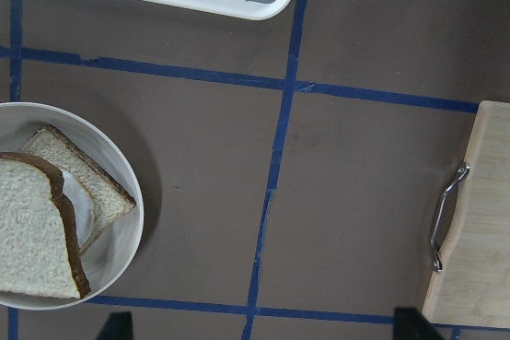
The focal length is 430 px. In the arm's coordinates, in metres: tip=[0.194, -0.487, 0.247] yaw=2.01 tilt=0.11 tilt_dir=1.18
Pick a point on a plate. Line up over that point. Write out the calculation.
Plate: at (0, 127)
Spot straight below the gripper: (220, 173)
Offset right in the picture: about -0.197 m
Offset up in the picture: about 0.051 m
Picture right, in the arm's axes = (cos(yaw), sin(yaw)) = (cos(2.01), sin(2.01)) = (-0.425, 0.905)
Picture up, in the arm's axes = (-sin(yaw), cos(yaw)) = (-0.905, -0.425)
Move = offset right * picture right + offset up * picture up = -0.197 * (-0.425, 0.905) + 0.051 * (-0.905, -0.425) = (0.038, -0.200) m
Goal = tip + move = (0.194, -0.487) + (0.038, -0.200) = (0.232, -0.687) m
Length of the move = sqrt(0.038^2 + (-0.200)^2) = 0.204 m
Lined up before moving (within 0.02 m)? 0.204 >= 0.02, so no
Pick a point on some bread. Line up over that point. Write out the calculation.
Bread: at (18, 215)
Spot straight below the gripper: (220, 173)
Offset right in the picture: about -0.176 m
Offset up in the picture: about -0.021 m
Picture right, in the arm's axes = (cos(yaw), sin(yaw)) = (cos(2.01), sin(2.01)) = (-0.425, 0.905)
Picture up, in the arm's axes = (-sin(yaw), cos(yaw)) = (-0.905, -0.425)
Move = offset right * picture right + offset up * picture up = -0.176 * (-0.425, 0.905) + (-0.021) * (-0.905, -0.425) = (0.094, -0.150) m
Goal = tip + move = (0.194, -0.487) + (0.094, -0.150) = (0.288, -0.637) m
Length of the move = sqrt(0.094^2 + (-0.150)^2) = 0.177 m
Lined up before moving (within 0.02 m)? 0.177 >= 0.02, so no
